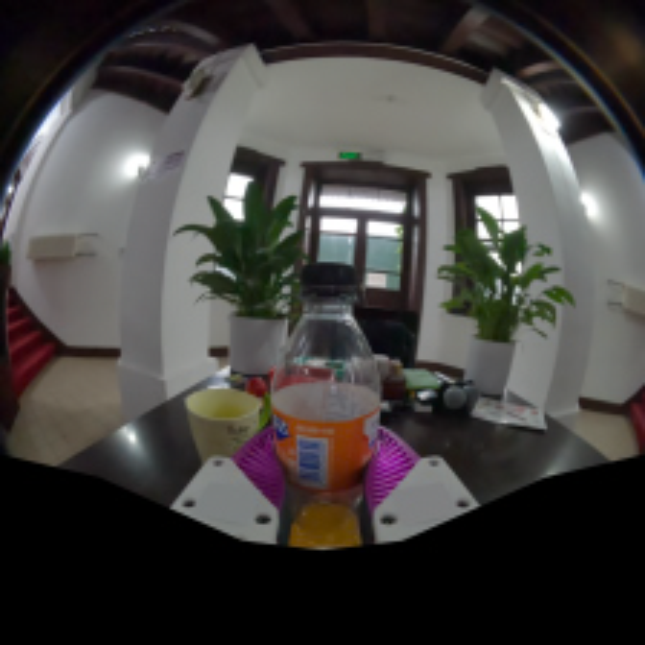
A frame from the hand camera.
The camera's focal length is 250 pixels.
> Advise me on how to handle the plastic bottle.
Grip gently and keep it upright.
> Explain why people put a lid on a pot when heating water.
A lid traps heat and steam, so the water boils faster.
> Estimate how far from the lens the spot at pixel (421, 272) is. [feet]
Seen from the camera, the spot at pixel (421, 272) lies at a depth of 10.4 ft.
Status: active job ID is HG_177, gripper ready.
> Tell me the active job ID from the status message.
HG_177
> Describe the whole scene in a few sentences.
A gripper with purple ribbed fingers is at a clear plastic bottle with an orange label and a black cap, over a dark glossy table. A pale yellow cup, two potted plants in white pots and some assorted items are also on the table. Behind it are white walls and pillars, dark-framed windows and a glazed door, with red stairs off to the side.
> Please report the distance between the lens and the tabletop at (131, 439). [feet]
The camera's distance to the tabletop at (131, 439) comes out to 0.8 ft.
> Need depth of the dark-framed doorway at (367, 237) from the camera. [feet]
The dark-framed doorway at (367, 237) sits 11.8 ft from the camera.
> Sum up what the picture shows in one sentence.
A wide-angle view shows a gripper at a bottle of orange drink on a dark table in a white-walled room with potted plants.
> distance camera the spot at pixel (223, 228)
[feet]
The range from the camera to the spot at pixel (223, 228) is 1.6 ft.
